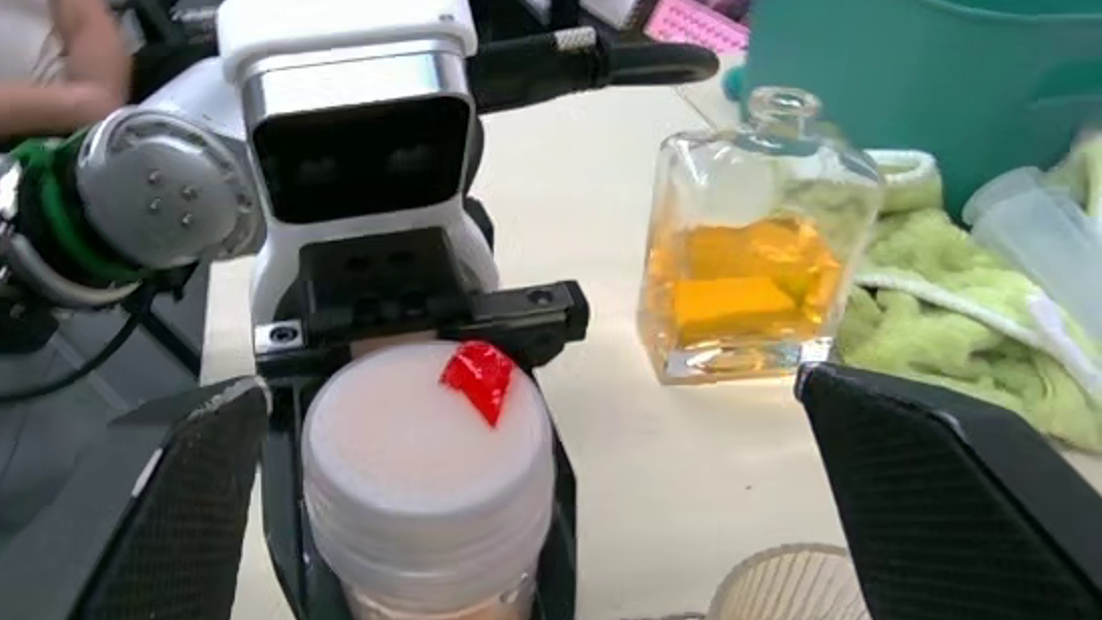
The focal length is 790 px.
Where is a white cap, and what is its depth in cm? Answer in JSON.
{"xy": [430, 500], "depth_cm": 10.7}
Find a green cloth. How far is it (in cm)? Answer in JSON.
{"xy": [938, 314], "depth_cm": 40.2}
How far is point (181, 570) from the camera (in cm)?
7.3
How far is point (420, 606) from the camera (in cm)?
11.6
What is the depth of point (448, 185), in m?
0.170
